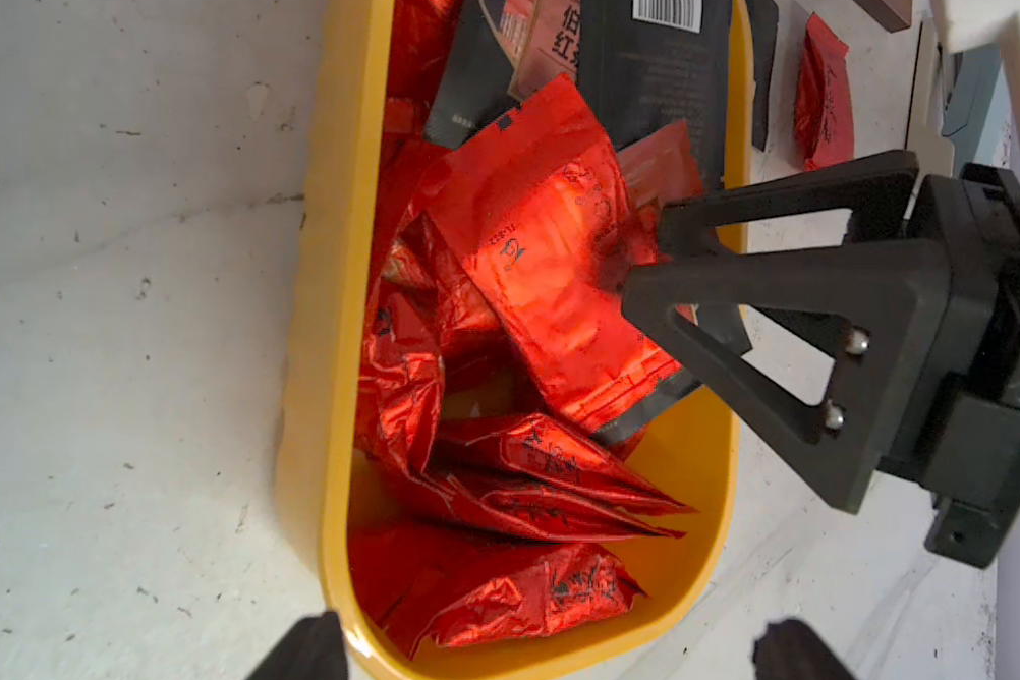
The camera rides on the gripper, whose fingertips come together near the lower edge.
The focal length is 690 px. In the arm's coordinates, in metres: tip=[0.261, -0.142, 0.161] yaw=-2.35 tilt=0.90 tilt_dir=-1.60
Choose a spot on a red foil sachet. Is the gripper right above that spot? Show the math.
Red foil sachet: pixel (539, 224)
Going straight down, the gripper lands at: (315, 537)
Error right in the picture ≈ 0.058 m
Error up in the picture ≈ 0.071 m
Picture right, in the arm's axes = (cos(yaw), sin(yaw)) = (cos(-2.35), sin(-2.35)) = (-0.703, -0.711)
Picture up, in the arm's axes = (-sin(yaw), cos(yaw)) = (0.711, -0.703)
Move = error right × picture right + error up × picture up = 0.058 × (-0.703, -0.711) + 0.071 × (0.711, -0.703) = (0.010, -0.091) m
Target = tip + move = (0.261, -0.142) + (0.010, -0.091) = (0.271, -0.233) m
Length of the move = √(0.010² + (-0.091)²) = 0.092 m
Lined up (within 0.02 m)? 0.092 ≥ 0.02, so no
